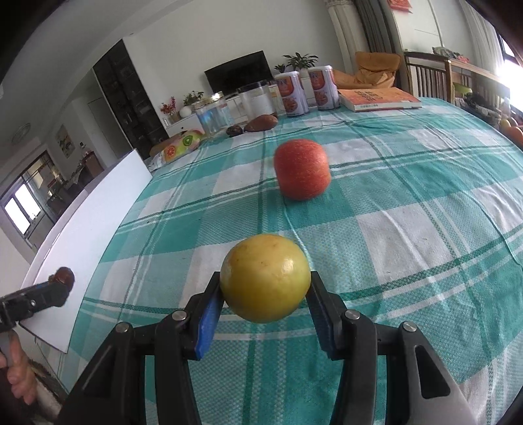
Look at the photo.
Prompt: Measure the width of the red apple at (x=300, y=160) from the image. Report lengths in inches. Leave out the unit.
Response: 2.1

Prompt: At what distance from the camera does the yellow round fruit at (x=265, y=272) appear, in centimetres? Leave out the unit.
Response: 8.5

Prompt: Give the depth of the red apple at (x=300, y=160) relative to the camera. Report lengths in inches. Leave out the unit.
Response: 7.2

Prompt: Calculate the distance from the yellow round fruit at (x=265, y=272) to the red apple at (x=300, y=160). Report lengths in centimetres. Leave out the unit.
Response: 13.3

